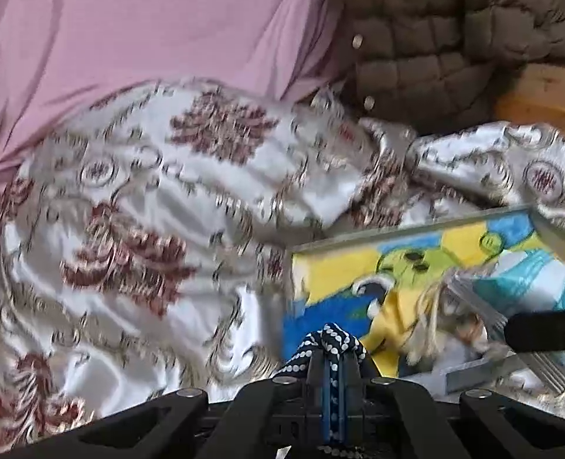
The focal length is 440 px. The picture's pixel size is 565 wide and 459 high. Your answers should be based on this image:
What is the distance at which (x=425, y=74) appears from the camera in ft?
2.573

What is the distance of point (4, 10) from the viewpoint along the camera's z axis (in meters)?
0.709

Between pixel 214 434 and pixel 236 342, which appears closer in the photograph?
pixel 214 434

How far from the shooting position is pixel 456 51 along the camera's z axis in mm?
766

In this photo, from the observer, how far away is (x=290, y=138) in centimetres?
67.7

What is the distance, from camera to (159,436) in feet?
0.247

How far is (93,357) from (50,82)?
2.077 ft

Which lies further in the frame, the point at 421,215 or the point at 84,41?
the point at 84,41

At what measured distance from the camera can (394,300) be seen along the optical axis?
41.0 cm

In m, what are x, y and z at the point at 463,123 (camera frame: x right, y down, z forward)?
(0.347, -0.212, 0.786)

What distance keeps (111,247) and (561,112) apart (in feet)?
2.363

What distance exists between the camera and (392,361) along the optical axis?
40.7 centimetres

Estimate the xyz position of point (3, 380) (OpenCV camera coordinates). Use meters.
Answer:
(-0.244, 0.123, 0.306)

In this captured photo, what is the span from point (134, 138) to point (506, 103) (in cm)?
66.4

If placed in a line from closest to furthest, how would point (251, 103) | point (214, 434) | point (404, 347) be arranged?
point (214, 434)
point (404, 347)
point (251, 103)

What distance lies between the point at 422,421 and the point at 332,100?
102.0cm

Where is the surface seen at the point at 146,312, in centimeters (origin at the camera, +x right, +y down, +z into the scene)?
(-15.0, 8.9, 46.0)

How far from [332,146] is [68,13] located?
66.7 cm

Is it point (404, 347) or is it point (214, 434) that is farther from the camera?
point (404, 347)

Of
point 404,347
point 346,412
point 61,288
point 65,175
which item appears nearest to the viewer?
point 346,412

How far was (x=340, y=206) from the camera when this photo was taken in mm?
610

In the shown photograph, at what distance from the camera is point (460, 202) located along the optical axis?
0.644m

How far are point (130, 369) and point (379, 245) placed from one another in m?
0.355
